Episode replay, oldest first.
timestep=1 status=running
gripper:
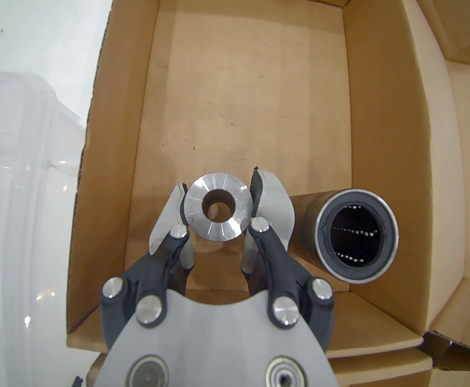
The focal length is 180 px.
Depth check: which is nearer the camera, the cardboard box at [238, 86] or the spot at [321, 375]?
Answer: spot at [321, 375]
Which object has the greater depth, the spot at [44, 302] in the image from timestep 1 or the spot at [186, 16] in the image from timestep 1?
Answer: spot at [186, 16] in the image from timestep 1
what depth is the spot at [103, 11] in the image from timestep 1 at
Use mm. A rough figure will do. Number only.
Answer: 160
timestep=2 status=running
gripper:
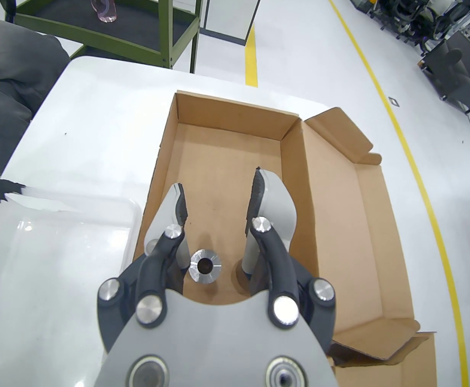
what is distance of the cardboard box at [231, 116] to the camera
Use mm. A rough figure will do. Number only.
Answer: 310
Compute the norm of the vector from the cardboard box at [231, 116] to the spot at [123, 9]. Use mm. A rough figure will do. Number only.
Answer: 910
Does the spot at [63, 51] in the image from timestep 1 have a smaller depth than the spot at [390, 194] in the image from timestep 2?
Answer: Yes
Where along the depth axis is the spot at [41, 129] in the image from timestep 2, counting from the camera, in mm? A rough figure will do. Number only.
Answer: 268
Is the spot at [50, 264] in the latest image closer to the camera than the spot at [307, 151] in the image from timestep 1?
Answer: No
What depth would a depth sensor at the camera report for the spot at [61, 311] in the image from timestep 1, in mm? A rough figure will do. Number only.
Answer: 144
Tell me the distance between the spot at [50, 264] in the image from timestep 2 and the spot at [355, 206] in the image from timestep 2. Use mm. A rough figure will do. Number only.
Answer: 493
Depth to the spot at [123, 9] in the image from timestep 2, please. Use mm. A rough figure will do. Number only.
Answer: 681
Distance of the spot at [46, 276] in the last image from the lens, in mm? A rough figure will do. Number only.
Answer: 210
